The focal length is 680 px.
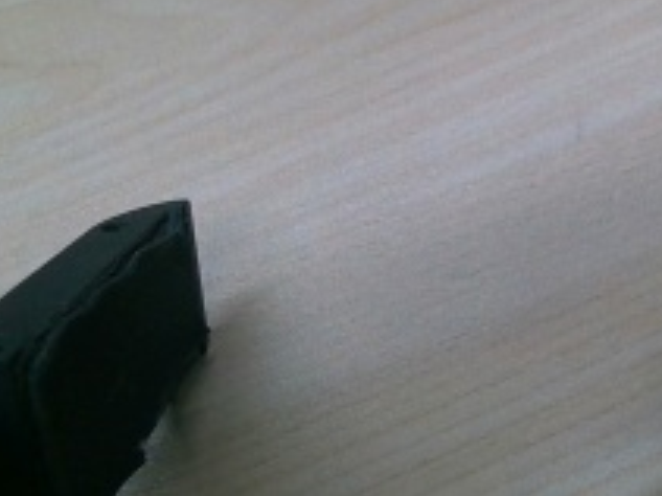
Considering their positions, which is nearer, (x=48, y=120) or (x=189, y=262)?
(x=189, y=262)

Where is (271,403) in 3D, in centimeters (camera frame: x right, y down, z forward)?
(-0.8, 2.2, 10.4)

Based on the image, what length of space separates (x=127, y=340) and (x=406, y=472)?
4.3cm

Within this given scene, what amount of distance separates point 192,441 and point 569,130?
7.7 cm

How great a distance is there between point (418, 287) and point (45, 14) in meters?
0.091

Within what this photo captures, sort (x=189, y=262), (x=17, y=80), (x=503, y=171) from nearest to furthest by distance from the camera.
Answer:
(x=189, y=262)
(x=503, y=171)
(x=17, y=80)

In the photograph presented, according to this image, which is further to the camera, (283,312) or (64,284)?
(283,312)

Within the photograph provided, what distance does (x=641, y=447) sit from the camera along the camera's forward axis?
0.093m

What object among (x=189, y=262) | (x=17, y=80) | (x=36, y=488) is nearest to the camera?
(x=36, y=488)

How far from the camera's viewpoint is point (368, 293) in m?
0.107

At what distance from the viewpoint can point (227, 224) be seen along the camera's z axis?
0.379 feet

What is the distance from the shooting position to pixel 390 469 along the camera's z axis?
0.321 ft

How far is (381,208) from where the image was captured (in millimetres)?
112

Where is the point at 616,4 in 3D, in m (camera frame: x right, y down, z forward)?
(0.054, -0.047, 0.121)

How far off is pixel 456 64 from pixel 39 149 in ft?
0.245

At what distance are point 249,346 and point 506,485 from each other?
1.68 inches

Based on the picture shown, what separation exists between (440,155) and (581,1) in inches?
1.71

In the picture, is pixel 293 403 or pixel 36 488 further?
pixel 293 403

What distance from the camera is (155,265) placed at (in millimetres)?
84

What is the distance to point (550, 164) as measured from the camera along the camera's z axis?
11.1 cm

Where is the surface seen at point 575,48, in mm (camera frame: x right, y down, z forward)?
(45, -37, 118)

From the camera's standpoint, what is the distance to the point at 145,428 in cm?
8.3

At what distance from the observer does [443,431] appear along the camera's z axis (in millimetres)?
98
